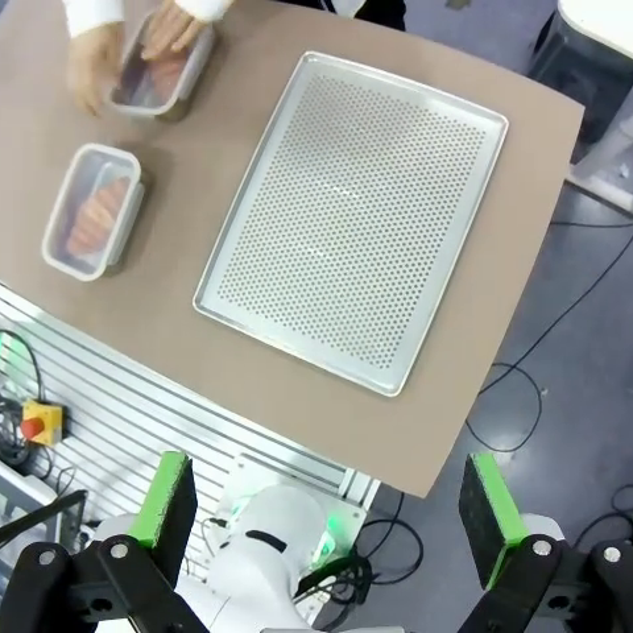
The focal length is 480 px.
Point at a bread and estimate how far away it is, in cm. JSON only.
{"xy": [95, 218], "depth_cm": 63.5}
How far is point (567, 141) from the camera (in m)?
0.572
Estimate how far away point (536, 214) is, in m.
0.582
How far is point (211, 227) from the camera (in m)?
0.650
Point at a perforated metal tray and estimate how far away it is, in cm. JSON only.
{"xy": [330, 267], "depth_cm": 62.4}
